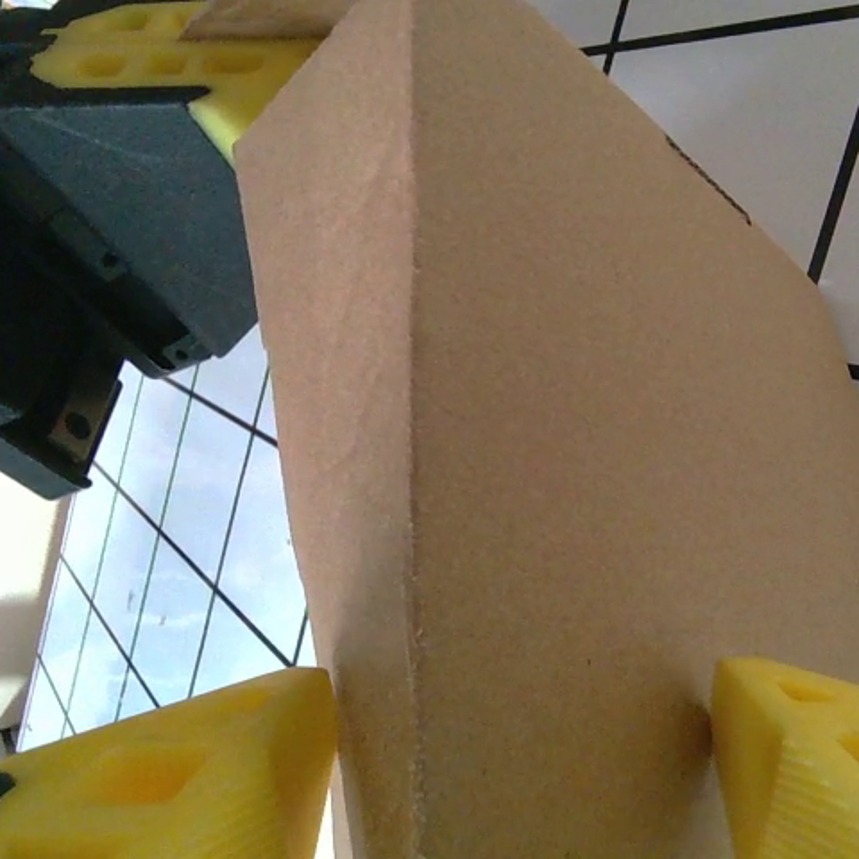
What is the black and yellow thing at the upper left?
Another robot gripper

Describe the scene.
A large brown piece with a fold down it fills the middle of the view, with yellow gripper fingers on either side at the bottom. Another black and yellow gripper is at the upper left, touching the brown piece. Behind are pale surfaces crossed by dark lines.

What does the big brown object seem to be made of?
Cardboard

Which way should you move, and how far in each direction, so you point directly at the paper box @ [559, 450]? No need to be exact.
0.00 m to the right, 0.03 m up

